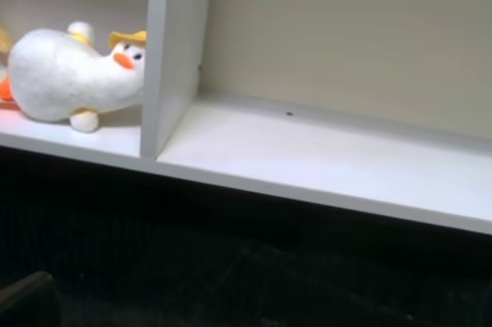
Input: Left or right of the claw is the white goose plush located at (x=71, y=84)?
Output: left
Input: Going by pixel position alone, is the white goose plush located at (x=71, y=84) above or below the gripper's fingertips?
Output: above
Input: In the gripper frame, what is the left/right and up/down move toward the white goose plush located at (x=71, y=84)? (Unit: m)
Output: 0.145 to the left, 0.020 down
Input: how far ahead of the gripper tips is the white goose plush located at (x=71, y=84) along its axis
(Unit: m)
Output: 0.230
